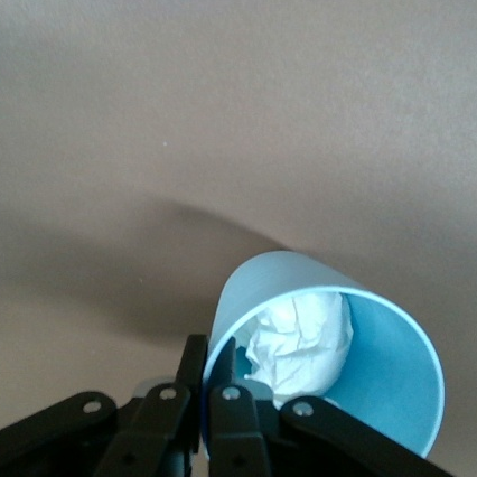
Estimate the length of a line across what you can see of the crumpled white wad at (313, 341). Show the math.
Actual span ≈ 4.8 cm
Opposite edges: (249, 360), (352, 331)
Span in pixels = √((352 − 249)² + (360 − 331)²) = 107 px
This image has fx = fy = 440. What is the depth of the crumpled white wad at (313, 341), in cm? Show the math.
Depth = focal length × actual span ÷ span in pixels = 440 × 4.8 ÷ 107 = 19.7 cm
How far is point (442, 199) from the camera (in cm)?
21.6
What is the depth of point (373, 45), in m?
0.19
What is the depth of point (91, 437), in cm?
10.5
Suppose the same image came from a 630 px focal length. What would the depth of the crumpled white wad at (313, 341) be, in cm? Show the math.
Depth = focal length × actual span ÷ span in pixels = 630 × 4.8 ÷ 107 = 28.3 cm
